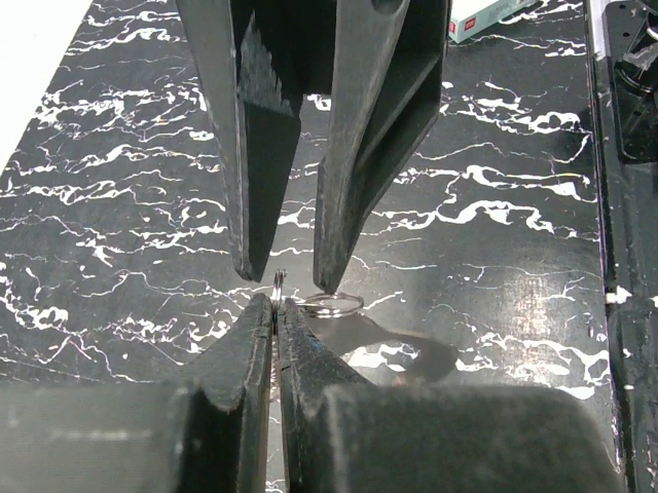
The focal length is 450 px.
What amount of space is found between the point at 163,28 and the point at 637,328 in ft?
2.210

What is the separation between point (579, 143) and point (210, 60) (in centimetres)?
42.2

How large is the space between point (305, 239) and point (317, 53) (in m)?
0.296

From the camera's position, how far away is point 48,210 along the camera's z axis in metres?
0.519

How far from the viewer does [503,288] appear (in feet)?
1.291

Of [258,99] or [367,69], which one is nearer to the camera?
[367,69]

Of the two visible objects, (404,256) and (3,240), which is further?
(3,240)

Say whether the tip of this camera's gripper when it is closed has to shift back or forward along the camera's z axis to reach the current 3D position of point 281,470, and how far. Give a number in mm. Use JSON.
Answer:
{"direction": "forward", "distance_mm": 206}

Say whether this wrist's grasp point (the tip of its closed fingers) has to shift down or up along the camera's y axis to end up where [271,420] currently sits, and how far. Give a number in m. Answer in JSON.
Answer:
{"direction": "down", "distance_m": 0.128}

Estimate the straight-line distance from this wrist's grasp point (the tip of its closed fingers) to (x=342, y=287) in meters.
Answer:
0.270

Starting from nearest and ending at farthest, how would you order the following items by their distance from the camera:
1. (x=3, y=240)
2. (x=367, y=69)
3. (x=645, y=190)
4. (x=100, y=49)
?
(x=367, y=69) → (x=645, y=190) → (x=3, y=240) → (x=100, y=49)

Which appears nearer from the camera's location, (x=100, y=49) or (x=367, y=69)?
(x=367, y=69)

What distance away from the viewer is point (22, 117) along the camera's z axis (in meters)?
0.599

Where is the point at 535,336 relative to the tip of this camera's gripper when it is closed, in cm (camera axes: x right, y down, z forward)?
(18.2, 5.3, 22.5)

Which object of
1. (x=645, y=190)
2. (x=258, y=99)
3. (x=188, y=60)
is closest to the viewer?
(x=258, y=99)

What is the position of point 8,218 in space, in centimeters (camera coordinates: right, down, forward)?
(-41.0, -3.6, 52.5)

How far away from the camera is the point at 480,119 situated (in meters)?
0.472

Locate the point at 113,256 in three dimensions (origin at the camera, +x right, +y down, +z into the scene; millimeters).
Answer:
(-241, 11, 473)

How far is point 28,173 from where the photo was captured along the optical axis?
21.79 inches

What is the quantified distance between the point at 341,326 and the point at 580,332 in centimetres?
18.8

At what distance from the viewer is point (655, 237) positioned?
1.299 ft

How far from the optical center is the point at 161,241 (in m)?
0.470

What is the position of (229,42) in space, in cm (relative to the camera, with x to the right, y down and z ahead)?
(-2.6, -5.4, 11.5)

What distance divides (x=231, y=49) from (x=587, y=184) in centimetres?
40.0

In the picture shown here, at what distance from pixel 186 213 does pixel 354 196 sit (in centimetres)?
39.1

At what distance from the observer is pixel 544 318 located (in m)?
0.378

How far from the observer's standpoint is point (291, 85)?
15.9 cm
